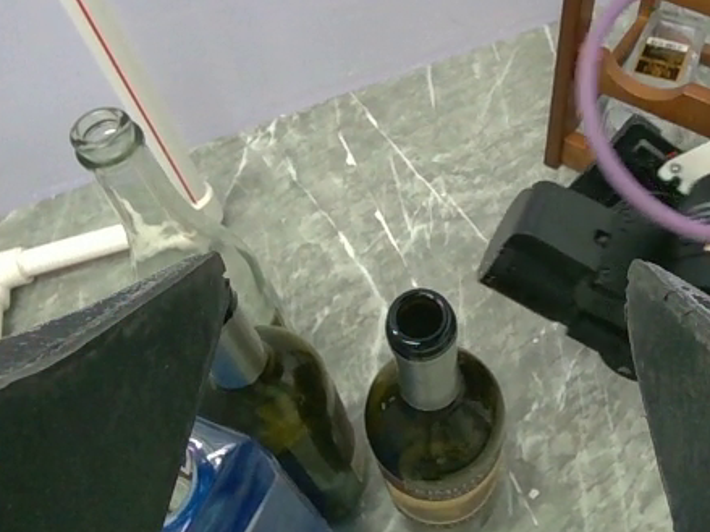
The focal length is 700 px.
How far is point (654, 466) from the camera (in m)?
0.52
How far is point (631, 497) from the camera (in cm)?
50.9
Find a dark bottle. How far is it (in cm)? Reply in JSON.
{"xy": [432, 406], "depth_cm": 32.2}
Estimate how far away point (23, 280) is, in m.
0.61
